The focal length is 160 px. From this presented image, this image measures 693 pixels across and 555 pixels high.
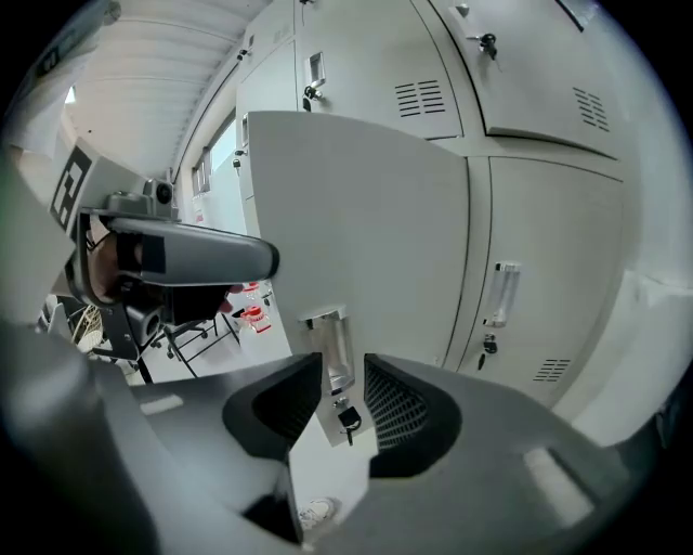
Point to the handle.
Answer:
[328, 348]

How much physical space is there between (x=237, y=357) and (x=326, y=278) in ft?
4.654

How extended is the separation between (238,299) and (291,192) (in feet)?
5.418

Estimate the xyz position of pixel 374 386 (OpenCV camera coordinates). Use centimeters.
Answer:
(1.9, 7.1, 9.1)

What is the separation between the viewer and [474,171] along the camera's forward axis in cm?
16.3

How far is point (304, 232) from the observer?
0.360 feet

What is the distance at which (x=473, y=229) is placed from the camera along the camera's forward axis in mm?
186

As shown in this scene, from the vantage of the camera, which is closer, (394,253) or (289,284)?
(289,284)

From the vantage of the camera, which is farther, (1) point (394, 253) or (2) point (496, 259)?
(2) point (496, 259)

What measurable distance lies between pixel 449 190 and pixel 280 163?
17.3 cm

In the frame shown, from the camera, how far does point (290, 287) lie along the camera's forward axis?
10.9 cm

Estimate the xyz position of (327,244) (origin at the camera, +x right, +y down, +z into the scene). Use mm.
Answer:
(-12, -22, 117)

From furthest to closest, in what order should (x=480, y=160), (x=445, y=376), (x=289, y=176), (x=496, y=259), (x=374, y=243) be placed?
(x=496, y=259) → (x=480, y=160) → (x=374, y=243) → (x=289, y=176) → (x=445, y=376)

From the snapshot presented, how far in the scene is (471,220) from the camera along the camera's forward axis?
0.601ft

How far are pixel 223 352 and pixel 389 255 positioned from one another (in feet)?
5.174

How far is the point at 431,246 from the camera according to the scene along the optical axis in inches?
6.14

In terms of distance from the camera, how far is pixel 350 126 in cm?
10.4

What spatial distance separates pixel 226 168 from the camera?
1.799m
